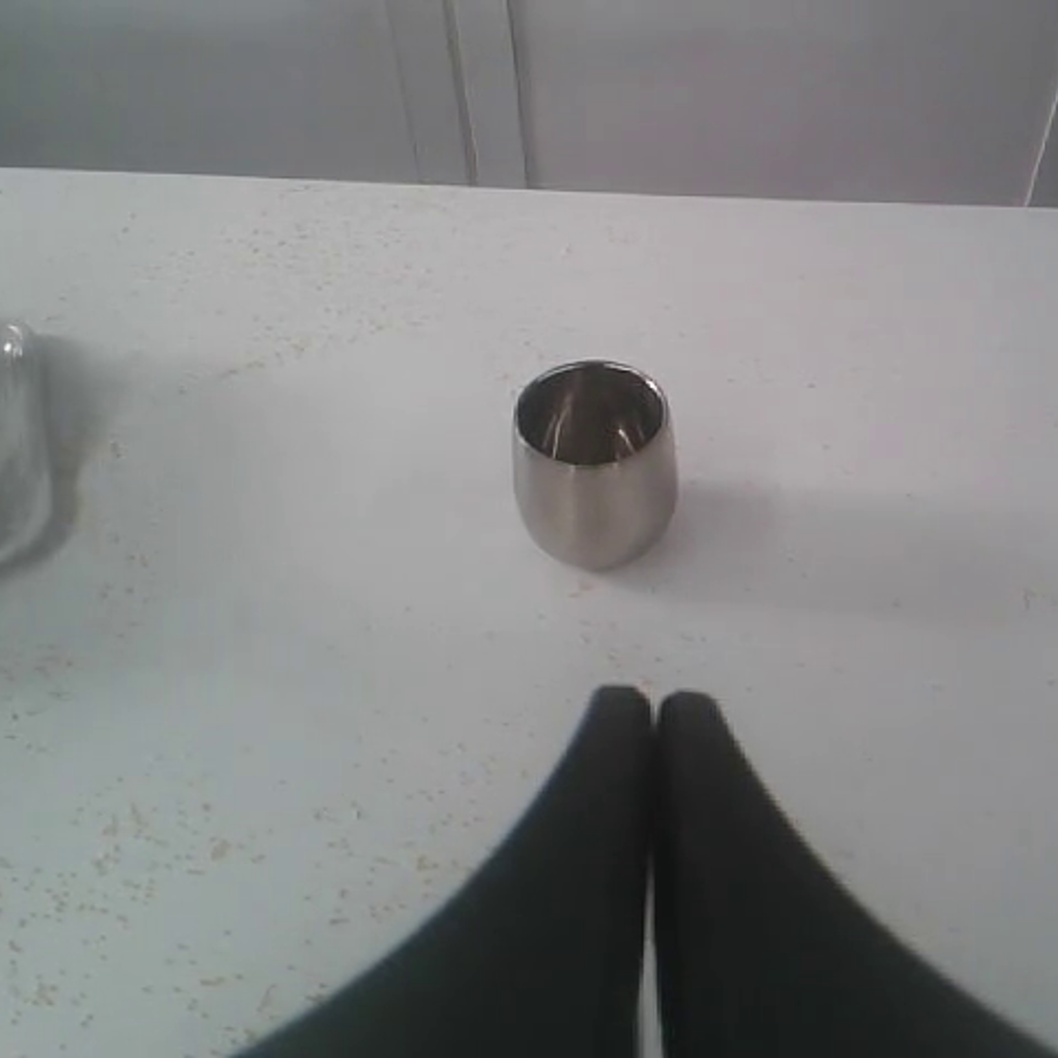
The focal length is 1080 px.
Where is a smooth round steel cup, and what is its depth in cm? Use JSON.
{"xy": [576, 472], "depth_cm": 44.6}
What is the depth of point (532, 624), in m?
0.481
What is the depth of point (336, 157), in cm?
116.9
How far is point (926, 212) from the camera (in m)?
0.699
